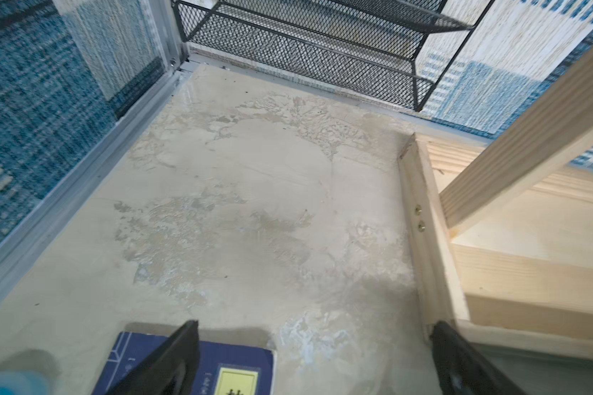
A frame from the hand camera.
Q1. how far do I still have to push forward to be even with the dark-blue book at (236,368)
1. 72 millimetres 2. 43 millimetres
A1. 2

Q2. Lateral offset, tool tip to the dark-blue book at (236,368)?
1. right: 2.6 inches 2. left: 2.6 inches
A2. 2

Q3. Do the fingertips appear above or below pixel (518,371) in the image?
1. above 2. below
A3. 1

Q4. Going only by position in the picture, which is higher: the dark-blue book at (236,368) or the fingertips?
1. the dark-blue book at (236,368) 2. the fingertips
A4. 2

